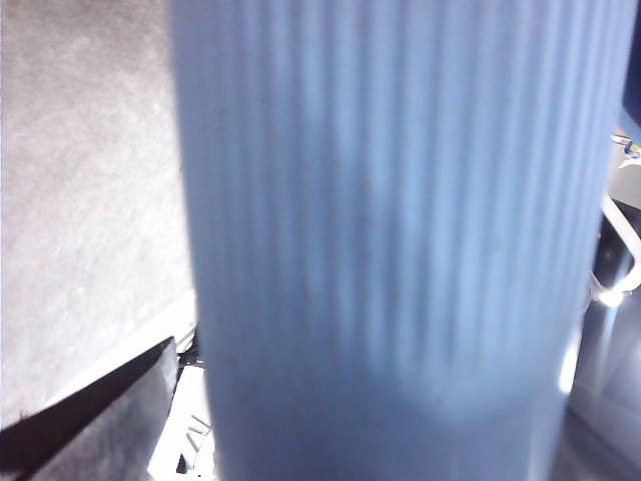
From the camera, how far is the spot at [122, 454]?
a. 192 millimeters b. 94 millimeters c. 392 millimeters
b

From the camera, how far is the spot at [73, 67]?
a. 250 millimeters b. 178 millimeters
b

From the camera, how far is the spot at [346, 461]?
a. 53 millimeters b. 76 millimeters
b

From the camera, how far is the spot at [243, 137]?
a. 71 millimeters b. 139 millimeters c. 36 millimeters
a

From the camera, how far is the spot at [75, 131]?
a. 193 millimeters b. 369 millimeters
a

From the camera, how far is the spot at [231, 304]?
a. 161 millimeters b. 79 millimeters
b

